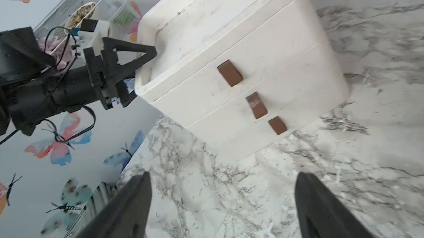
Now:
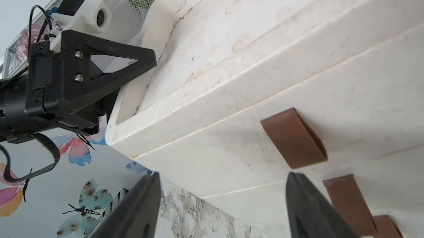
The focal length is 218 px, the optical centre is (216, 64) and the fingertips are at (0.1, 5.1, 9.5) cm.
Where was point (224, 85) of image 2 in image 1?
[202, 52]
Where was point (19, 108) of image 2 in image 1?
[78, 88]
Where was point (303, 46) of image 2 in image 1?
[230, 33]
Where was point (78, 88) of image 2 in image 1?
[120, 68]
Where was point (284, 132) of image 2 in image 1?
[226, 71]
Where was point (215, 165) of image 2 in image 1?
[194, 99]
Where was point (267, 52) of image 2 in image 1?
[217, 37]
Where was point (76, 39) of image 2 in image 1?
[111, 42]
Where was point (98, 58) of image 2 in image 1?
[120, 53]
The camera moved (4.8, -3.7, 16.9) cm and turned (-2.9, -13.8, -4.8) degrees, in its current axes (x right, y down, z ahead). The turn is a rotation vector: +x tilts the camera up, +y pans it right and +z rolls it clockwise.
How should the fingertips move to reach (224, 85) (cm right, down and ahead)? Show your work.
Match in image 1: (202, 52)
Lens distortion: small
Without the rotation = (202, 52) rotated by (2.9, 13.8, 4.8) degrees = (256, 42)
Parallax in y = 42 - 85 = -43 px
Pixels from centre = 42 - 64 = -22 px
Depth = (focal length · move down - pixels from centre · move ahead) / parallax = (218 · (-3.7) - (-22) · 16.9) / (-43) = (-806.6 - (-371.8)) / (-43) = -434.8 / (-43) = 10.1 cm
Right of the camera = (x - centre x) · depth / focal length = (224 - 216) · 10.1 / 218 = 0.4 cm
Down from the camera = (y - centre y) · depth / focal length = (85 - 64) · 10.1 / 218 = 1.0 cm
Offset = (right, down, depth) - fingertips = (0.4, 1.0, 10.1) - (0.1, 5.1, 9.5) = (0.3, -4.1, 0.6) cm
Between the fingers? no
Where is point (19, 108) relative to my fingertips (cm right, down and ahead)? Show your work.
Match in image 1: (78, 88)
Lens distortion: small
Without the rotation = (78, 88) rotated by (2.9, 13.8, 4.8) degrees = (142, 67)
Parallax in x = 142 - 19 = 123 px
Pixels from centre = 142 - 216 = -74 px
Depth = (focal length · move right - pixels from centre · move ahead) / parallax = (218 · 4.8 - (-74) · 16.9) / 123 = (1046.4 - (-1250.6)) / 123 = 2297 / 123 = 18.7 cm
Right of the camera ≈ -17.0 cm
Down from the camera ≈ 3.6 cm
Offset = (right, down, depth) - fingertips = (-17.0, 3.6, 18.7) - (0.1, 5.1, 9.5) = (-17.1, -1.5, 9.2) cm
Between the fingers? no
